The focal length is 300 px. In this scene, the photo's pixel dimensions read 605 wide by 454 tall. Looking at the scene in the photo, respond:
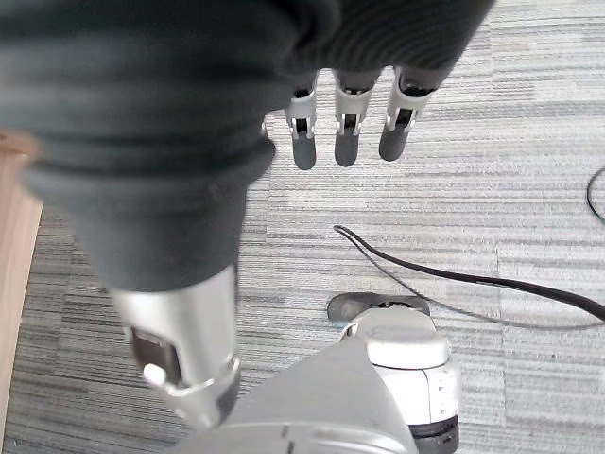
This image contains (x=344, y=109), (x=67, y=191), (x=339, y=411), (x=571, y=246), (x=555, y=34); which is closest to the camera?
(x=67, y=191)

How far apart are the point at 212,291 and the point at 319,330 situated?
22.03 inches

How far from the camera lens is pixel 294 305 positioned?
0.613 metres

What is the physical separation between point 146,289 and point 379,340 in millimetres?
235

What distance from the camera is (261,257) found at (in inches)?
25.33

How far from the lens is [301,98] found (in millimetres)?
140

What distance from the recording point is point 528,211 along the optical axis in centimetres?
57.3

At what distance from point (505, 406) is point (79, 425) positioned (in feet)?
2.756

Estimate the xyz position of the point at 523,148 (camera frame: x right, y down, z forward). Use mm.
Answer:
(466, -184, 593)

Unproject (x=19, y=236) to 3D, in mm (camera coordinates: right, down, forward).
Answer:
(-631, -11, 700)

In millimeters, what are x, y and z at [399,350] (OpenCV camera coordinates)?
(90, 88, 242)

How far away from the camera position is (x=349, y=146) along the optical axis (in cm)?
18.3

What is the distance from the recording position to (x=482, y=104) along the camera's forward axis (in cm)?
62.2

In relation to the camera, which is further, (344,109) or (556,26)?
(556,26)

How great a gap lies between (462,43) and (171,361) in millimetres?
109

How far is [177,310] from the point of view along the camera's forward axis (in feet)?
0.212

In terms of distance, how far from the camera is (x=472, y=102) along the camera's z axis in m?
0.627

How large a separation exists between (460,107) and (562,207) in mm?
276

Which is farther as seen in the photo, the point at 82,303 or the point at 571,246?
the point at 82,303

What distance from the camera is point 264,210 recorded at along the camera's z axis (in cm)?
66.3

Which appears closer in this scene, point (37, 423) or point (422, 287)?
point (422, 287)

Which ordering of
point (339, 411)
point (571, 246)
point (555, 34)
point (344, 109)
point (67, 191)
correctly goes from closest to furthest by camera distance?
point (67, 191), point (339, 411), point (344, 109), point (571, 246), point (555, 34)
